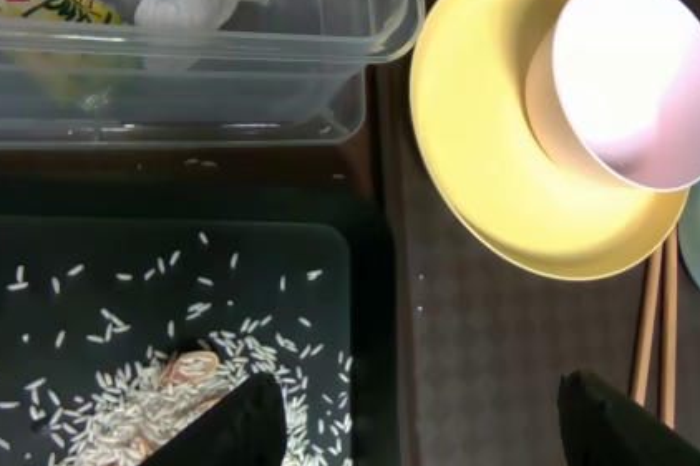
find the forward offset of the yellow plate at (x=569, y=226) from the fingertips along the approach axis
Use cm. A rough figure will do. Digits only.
20
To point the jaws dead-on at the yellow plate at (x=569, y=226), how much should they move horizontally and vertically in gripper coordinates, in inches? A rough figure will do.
3 to the right, 3 down
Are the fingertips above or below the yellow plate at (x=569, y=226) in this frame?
below
